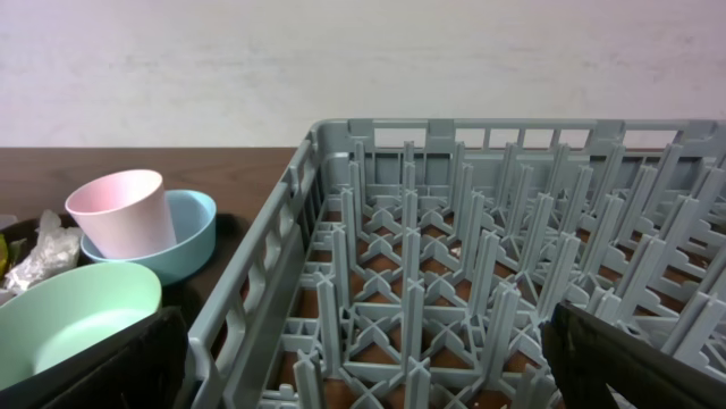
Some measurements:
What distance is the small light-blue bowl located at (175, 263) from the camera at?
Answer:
Around 33.4cm
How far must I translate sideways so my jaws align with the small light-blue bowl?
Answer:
Left: 17.0cm
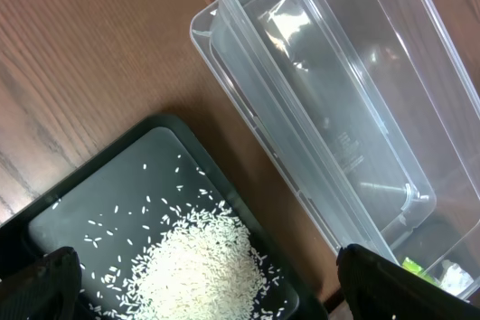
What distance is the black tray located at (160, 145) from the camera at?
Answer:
Around 28.4cm
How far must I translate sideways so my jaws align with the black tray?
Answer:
Left: 4.5cm
